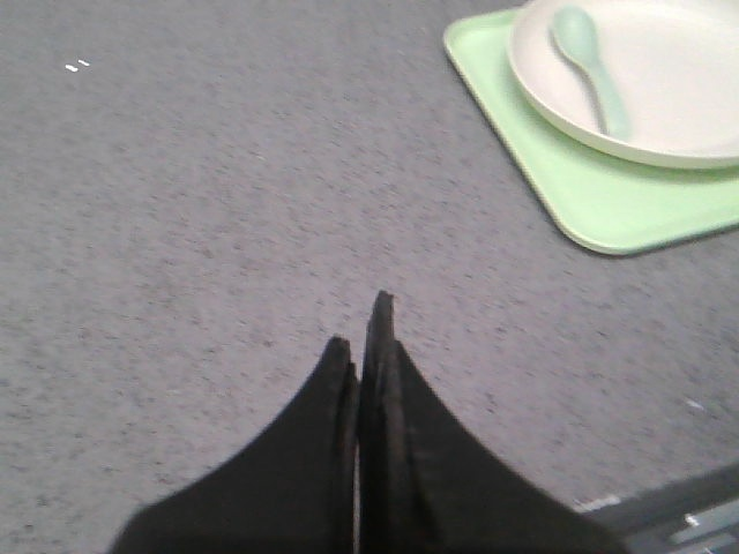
Operator: So how far away from us is pixel (467,20) in this picture? (Unit: centimeters) No need to be exact. Use a full sentence.
Robot: Looking through the camera, pixel (467,20) is about 50 cm away.
Operator: Pixel (528,444) to pixel (122,149), how far? (Unit: centimeters) No need to be exact. Use a full sentence.
Robot: The real-world distance between pixel (528,444) and pixel (122,149) is approximately 36 cm.
Operator: Is the distance from the camera to pixel (663,29) smaller than the distance from the camera to pixel (528,444)?
Robot: Nope
Operator: Depth reading at pixel (512,73)? (Unit: centimeters) No need to be exact. Use a full sentence.
Robot: The image puts pixel (512,73) at a depth of 47 cm.
Operator: Which one is more in the foreground, pixel (162,88) or pixel (103,502)? Use a full sentence.
Robot: In this photo, of pixel (162,88) and pixel (103,502), the one closer to the camera is pixel (103,502).
Operator: How far is it from pixel (663,29) over to pixel (467,20)? (Unit: centimeters) No need to be exact. Use a full sentence.
Robot: The distance of pixel (663,29) from pixel (467,20) is about 17 cm.
Operator: I'd like the distance from the camera to pixel (122,149). (Unit: centimeters) No need to be exact. Use a full sentence.
Robot: The image puts pixel (122,149) at a depth of 45 cm.
Operator: Kindly provide the distance between pixel (162,88) and pixel (512,73). (Unit: centimeters) No need to be exact. Use a full sentence.
Robot: The distance separating pixel (162,88) and pixel (512,73) is roughly 30 cm.
